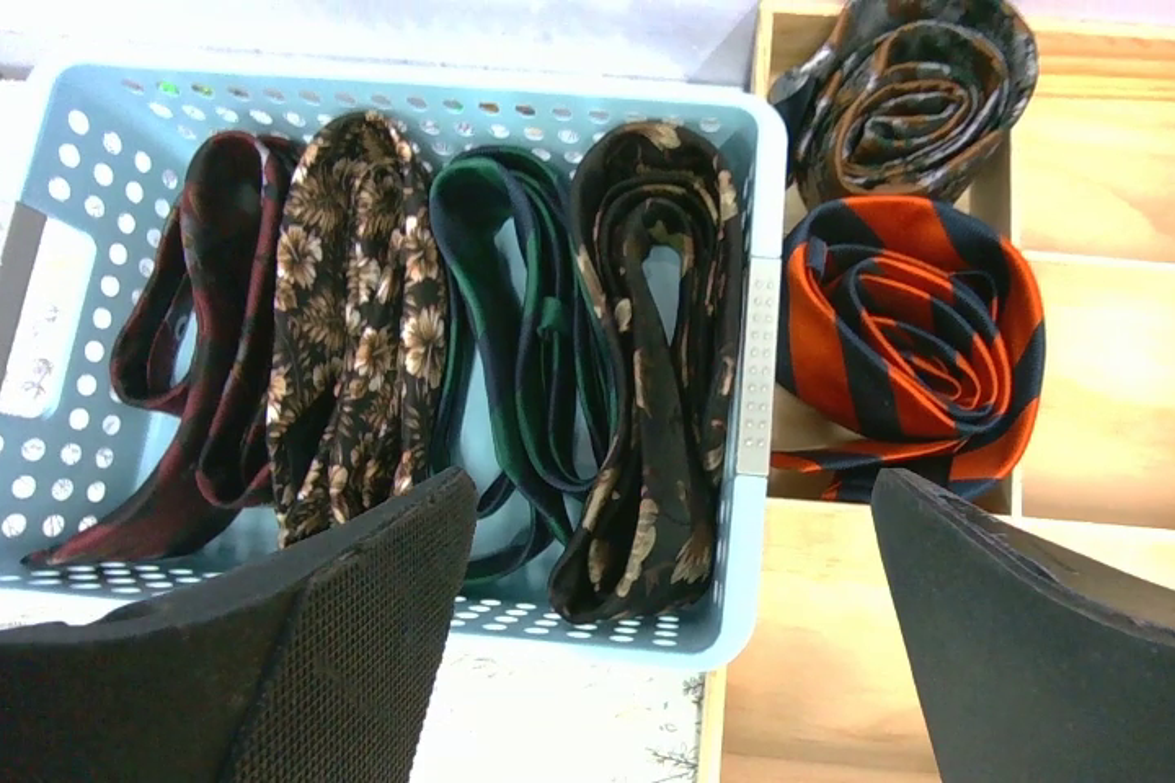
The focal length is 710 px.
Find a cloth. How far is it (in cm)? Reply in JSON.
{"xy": [655, 196], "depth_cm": 30.0}
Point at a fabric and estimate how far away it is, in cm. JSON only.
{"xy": [909, 317], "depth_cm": 29.2}
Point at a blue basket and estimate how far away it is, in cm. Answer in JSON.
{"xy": [131, 113], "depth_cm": 29.5}
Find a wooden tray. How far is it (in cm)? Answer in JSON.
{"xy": [1164, 188], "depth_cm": 34.3}
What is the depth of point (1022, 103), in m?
0.279
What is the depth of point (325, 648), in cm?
8.8
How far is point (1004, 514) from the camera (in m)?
0.275
